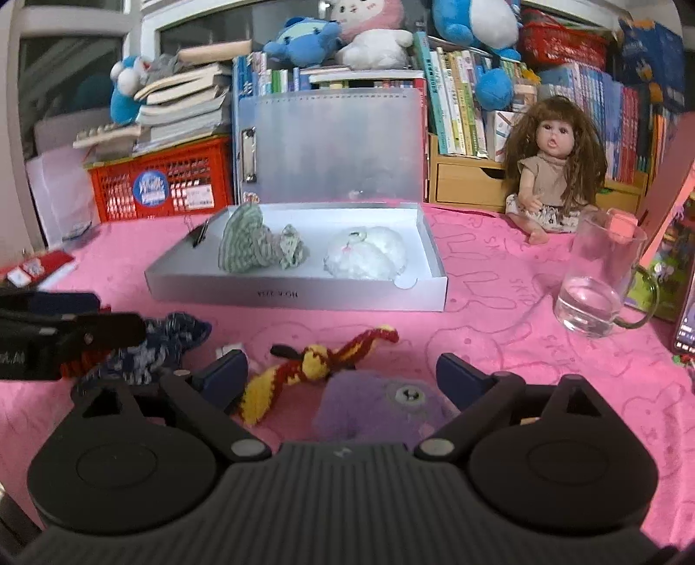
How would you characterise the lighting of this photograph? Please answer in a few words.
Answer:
Fairly bright indoor lighting.
How far is it from pixel (x=579, y=244) over to the red-and-yellow knitted toy seen at (x=313, y=361) in cm?
Answer:
24.8
Please report the distance between the lens and the red-and-yellow knitted toy seen at (x=313, y=361). In cm, please.
Answer:
20.1
Are the camera and the point seen at (x=552, y=174) separated by more than 80 centimetres? (yes/no)
Answer:
No
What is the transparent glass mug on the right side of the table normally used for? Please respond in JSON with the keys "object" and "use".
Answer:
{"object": "glass mug", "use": "holding beverages for drinking"}
Figure out whether the white shallow box seen at (x=296, y=298) or the green checked pouch seen at (x=243, y=239) is nearer the camera.
Answer:
white shallow box
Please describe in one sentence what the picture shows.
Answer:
A black gripper is positioned before a table with a pink covering, on which there are soft toys, a shallow white box and a glass mug, with books, plush toys and a long-haired doll behind them.
